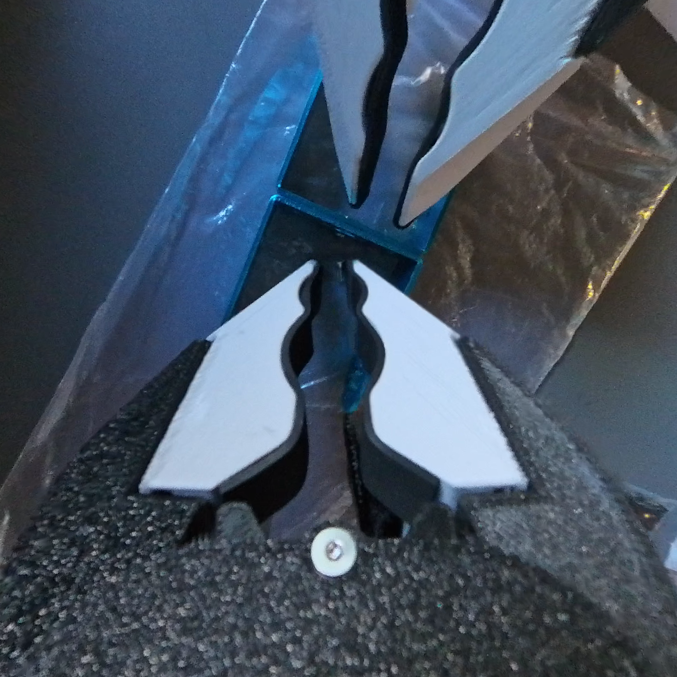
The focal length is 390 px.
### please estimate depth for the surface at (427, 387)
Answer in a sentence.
It's about 8.3 centimeters away.

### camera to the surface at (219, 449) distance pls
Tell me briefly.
7.1 centimeters, roughly.

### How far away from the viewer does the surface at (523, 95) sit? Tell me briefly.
8.5 centimeters from the camera.

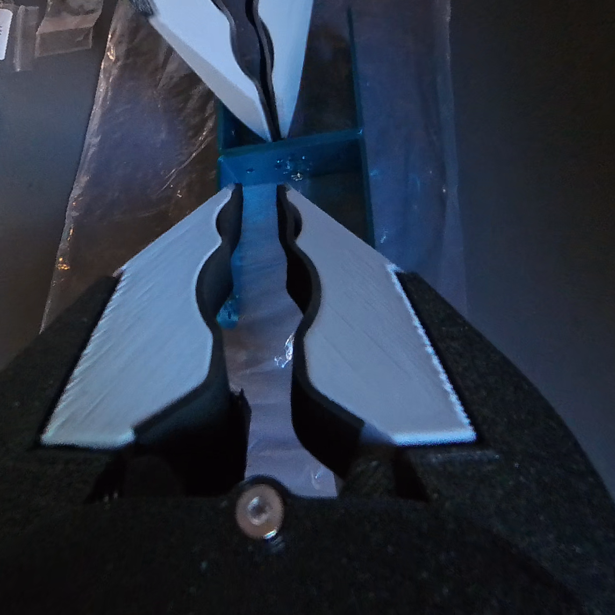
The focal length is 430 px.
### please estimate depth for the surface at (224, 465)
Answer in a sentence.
It's about 16.4 centimeters away.

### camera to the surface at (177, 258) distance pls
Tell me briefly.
9.6 centimeters, roughly.

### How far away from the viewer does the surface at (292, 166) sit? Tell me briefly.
16.5 centimeters from the camera.

